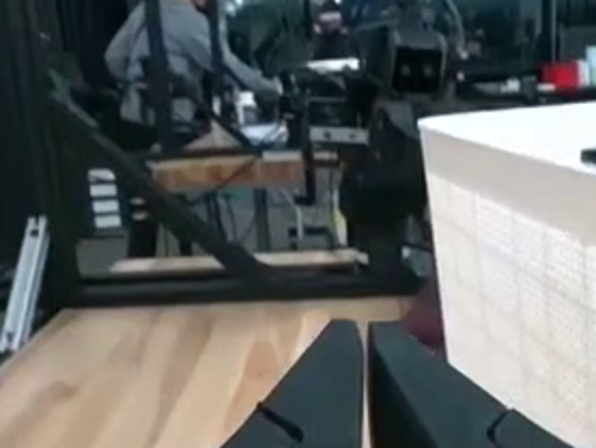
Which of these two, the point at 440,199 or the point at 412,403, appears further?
the point at 440,199

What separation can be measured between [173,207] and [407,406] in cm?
70.4

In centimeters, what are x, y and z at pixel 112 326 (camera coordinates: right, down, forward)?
(-18.9, 10.5, 72.0)

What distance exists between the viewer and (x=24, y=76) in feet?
2.32

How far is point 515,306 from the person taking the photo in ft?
0.89

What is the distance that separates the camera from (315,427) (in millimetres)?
70

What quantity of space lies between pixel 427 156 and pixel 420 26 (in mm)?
298

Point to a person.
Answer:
[175, 37]

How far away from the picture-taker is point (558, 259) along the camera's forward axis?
234mm

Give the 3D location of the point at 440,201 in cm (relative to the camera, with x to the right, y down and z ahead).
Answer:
(6.8, -1.1, 33.8)

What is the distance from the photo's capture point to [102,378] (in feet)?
1.96

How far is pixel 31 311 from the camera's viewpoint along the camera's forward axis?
71.4 centimetres

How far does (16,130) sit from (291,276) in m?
0.32

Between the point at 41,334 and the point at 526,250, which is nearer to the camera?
the point at 526,250

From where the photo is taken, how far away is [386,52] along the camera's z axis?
0.59m

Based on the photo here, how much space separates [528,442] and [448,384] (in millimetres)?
16

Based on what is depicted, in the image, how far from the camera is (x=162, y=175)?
5.859 ft

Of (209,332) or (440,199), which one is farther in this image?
(209,332)
